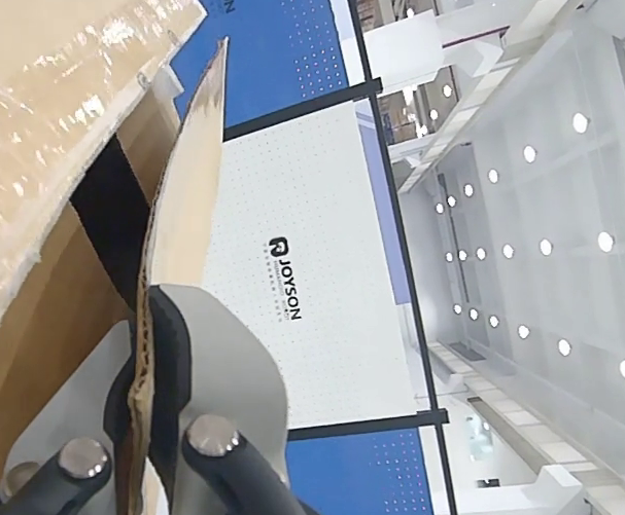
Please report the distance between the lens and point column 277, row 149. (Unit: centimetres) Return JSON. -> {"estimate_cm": 248.4}
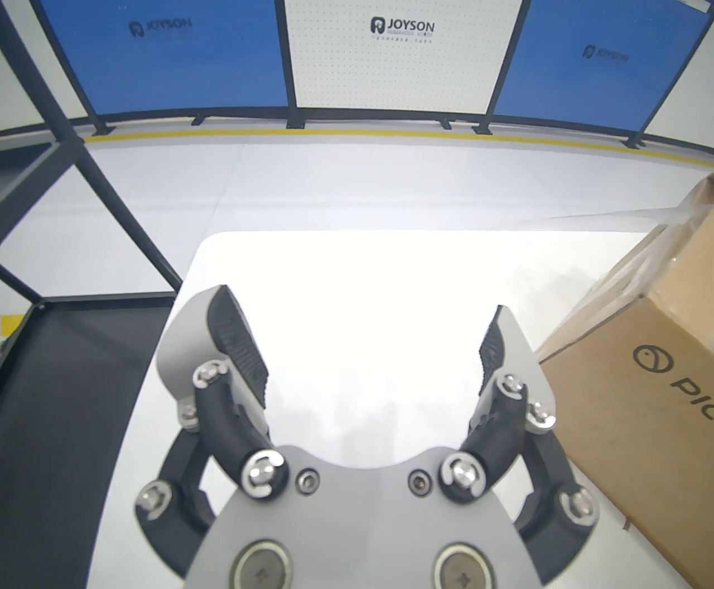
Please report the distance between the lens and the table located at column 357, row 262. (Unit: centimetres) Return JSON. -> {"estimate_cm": 34.8}
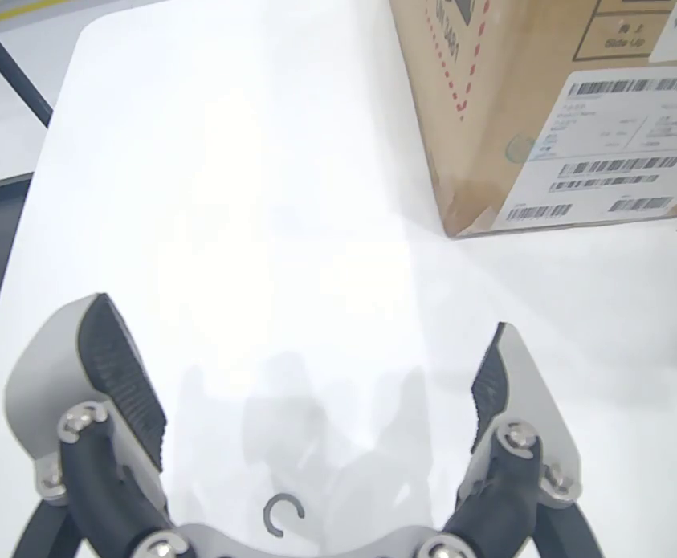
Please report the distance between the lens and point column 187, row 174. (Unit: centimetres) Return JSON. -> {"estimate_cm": 27.0}
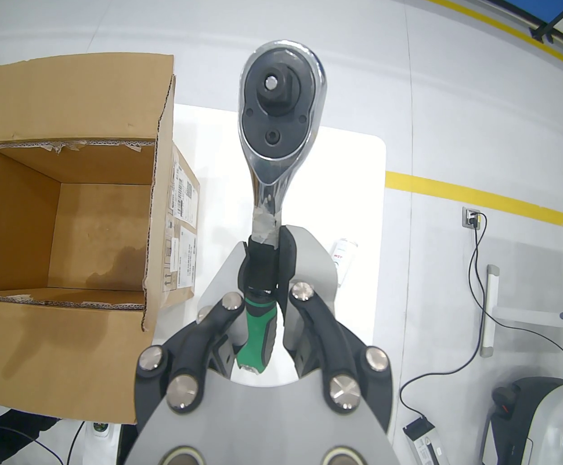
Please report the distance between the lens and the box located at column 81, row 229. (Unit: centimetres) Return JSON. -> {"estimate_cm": 40.4}
